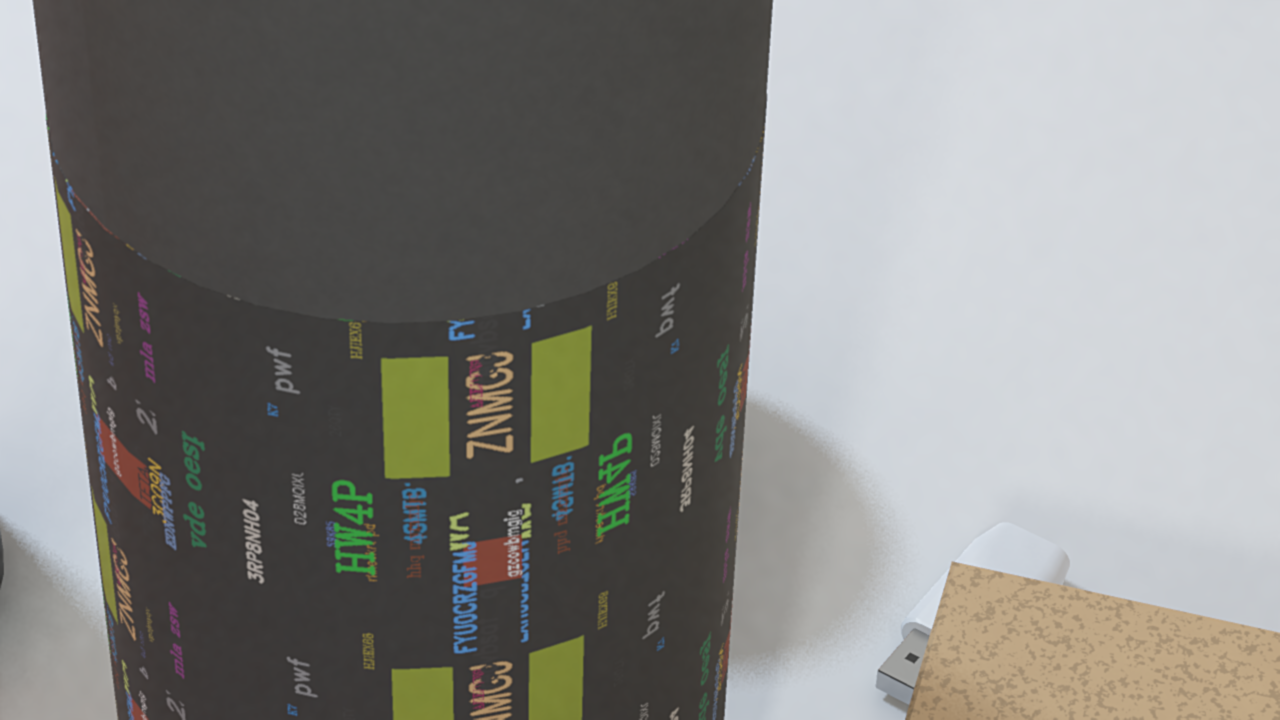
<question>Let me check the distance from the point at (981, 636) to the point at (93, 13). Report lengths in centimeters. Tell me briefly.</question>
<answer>My estimate is 17.5 cm.</answer>
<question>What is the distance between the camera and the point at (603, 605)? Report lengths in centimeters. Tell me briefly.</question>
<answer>The camera is 40.0 cm from the point at (603, 605).</answer>
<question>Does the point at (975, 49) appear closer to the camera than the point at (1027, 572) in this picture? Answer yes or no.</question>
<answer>No</answer>
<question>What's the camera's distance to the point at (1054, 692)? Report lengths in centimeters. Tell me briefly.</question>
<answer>Maybe 45.2 cm.</answer>
